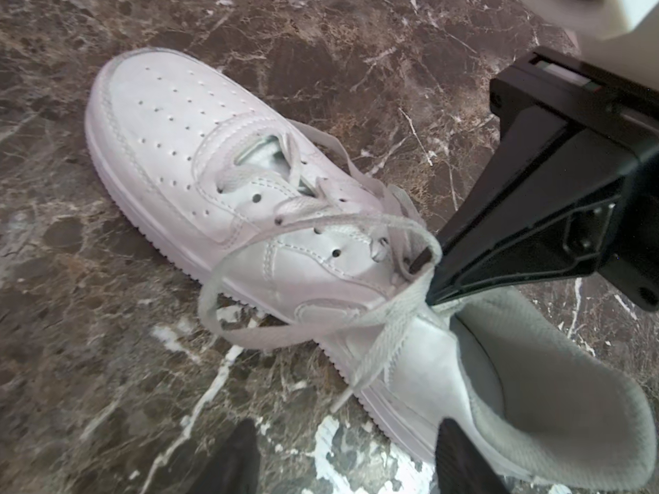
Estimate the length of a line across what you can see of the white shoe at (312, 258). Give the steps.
Actual span ≈ 26.4 cm
Opposite edges: (86, 118), (652, 470)
Span in the image = √((652 - 86)² + (470 - 118)²) = 667 px
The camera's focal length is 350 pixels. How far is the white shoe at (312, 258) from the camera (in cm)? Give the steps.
Depth = focal length · actual span / span in the image = 350 · 26.4 / 667 = 13.9 cm
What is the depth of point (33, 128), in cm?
17.6
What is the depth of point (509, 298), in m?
0.172
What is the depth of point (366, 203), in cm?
16.6
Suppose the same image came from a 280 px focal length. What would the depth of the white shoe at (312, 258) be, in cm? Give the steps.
Depth = focal length · actual span / span in the image = 280 · 26.4 / 667 = 11.1 cm
